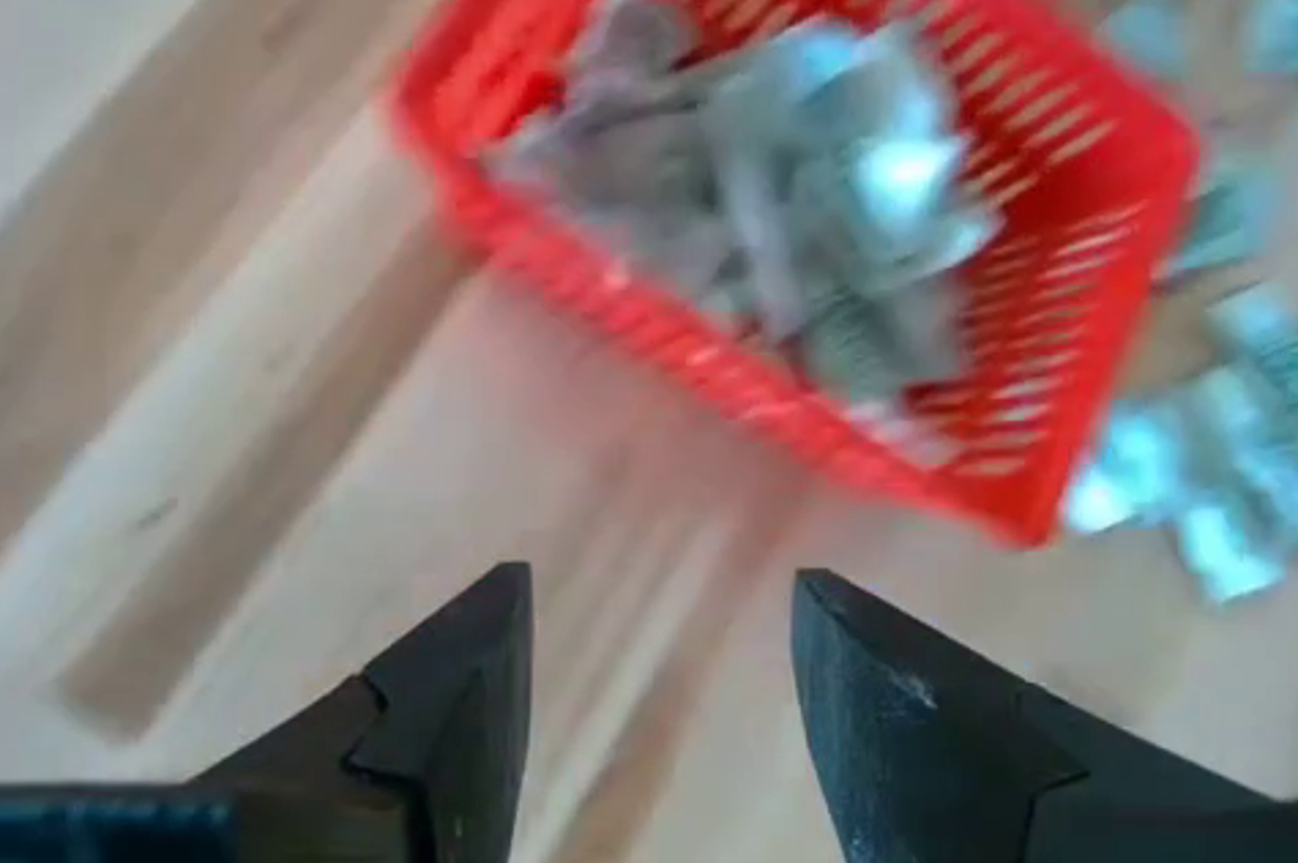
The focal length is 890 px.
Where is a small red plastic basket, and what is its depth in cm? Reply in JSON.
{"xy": [1083, 154], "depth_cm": 21.3}
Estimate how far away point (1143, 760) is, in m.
0.062
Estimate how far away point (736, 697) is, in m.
0.214
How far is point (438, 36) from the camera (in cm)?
15.8
